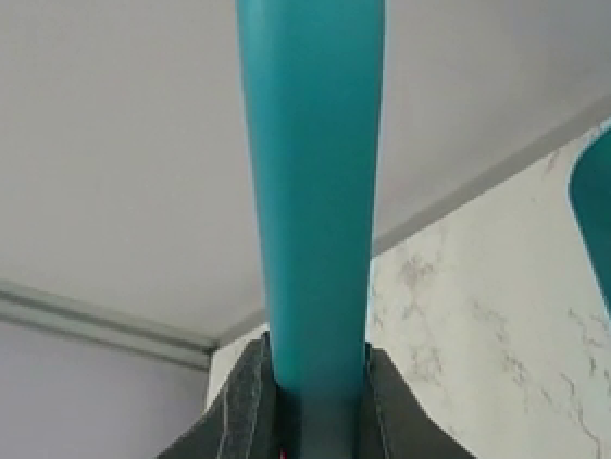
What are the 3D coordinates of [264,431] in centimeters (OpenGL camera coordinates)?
(-0.5, -2.4, -10.3)

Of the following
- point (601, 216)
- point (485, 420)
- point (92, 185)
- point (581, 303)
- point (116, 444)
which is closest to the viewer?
point (601, 216)

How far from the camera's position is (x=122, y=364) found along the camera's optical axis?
83.8 centimetres

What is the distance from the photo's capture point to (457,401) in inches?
18.89

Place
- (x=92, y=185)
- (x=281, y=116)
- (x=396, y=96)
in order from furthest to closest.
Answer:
(x=92, y=185) → (x=396, y=96) → (x=281, y=116)

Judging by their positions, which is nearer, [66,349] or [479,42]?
[479,42]

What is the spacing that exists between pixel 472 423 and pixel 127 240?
0.339 m

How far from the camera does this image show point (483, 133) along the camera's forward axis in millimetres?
514

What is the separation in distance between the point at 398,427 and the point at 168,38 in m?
0.391

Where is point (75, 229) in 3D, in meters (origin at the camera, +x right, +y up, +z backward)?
(-0.182, 0.000, -0.679)

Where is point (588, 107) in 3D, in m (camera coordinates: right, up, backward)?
(0.157, 0.067, -0.468)

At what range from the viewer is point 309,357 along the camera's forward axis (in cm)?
10.8

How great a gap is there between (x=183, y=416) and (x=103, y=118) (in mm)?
404

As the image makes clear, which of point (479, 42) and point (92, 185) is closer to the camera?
point (479, 42)

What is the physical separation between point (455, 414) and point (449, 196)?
0.152 m

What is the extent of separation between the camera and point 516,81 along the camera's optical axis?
46.6cm

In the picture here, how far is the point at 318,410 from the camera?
0.384ft

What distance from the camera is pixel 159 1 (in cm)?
43.7

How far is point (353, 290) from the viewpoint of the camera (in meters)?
0.099

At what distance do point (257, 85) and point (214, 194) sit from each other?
534mm

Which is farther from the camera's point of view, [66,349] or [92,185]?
[66,349]

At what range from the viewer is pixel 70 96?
1.703 feet
